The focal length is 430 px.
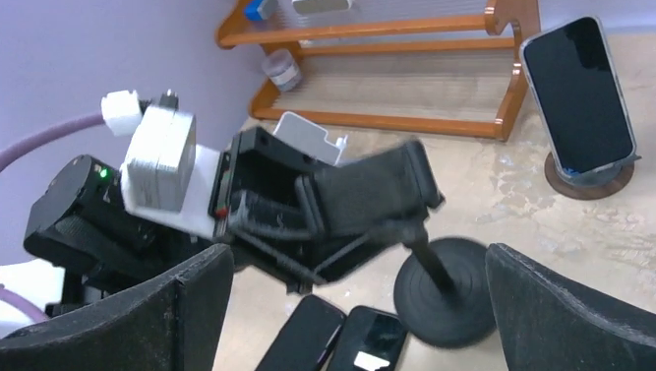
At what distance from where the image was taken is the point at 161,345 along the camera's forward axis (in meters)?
0.098

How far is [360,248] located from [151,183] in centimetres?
12.7

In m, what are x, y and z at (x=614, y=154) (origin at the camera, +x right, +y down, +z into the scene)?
(0.287, -0.031, 0.405)

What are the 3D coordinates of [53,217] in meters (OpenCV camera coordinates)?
(-0.162, 0.020, 0.265)

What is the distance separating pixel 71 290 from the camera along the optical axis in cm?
30.8

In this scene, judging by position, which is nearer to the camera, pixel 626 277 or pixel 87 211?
pixel 87 211

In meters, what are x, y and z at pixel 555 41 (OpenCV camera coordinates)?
(0.215, -0.136, 0.393)

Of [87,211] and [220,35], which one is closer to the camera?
[87,211]

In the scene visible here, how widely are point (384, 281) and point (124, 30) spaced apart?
0.553m

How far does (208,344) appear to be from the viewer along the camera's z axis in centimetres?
12.7

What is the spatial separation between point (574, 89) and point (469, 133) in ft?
0.585

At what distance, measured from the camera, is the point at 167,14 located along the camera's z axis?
0.740m

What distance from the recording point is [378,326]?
47.6 centimetres

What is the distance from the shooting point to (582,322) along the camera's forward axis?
79 mm

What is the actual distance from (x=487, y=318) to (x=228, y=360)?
13.89 inches

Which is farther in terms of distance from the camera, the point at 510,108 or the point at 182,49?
the point at 182,49

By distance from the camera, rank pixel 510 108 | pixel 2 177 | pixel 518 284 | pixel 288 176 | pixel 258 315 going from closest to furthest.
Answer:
pixel 518 284 → pixel 288 176 → pixel 510 108 → pixel 258 315 → pixel 2 177

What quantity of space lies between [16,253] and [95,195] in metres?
0.501

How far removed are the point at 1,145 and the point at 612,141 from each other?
75.1 centimetres

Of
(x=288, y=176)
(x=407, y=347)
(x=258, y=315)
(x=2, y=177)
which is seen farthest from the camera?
(x=2, y=177)

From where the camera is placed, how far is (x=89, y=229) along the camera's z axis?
10.66 inches

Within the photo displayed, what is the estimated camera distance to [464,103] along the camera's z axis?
62.6 cm

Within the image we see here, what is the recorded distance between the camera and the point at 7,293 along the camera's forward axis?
0.298 metres
